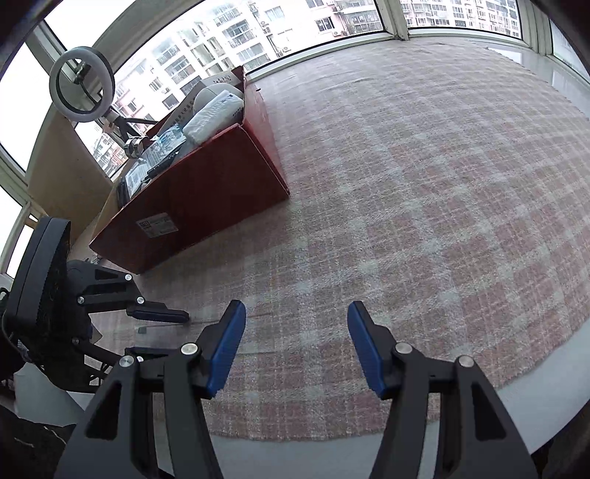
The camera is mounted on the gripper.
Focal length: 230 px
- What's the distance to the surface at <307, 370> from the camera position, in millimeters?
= 134
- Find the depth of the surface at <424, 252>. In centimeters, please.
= 14.0
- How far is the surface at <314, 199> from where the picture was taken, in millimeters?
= 201
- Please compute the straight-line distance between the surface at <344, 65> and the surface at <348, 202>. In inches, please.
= 15.0
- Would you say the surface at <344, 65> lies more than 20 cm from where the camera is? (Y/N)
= Y
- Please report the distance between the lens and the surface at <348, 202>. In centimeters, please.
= 18.5
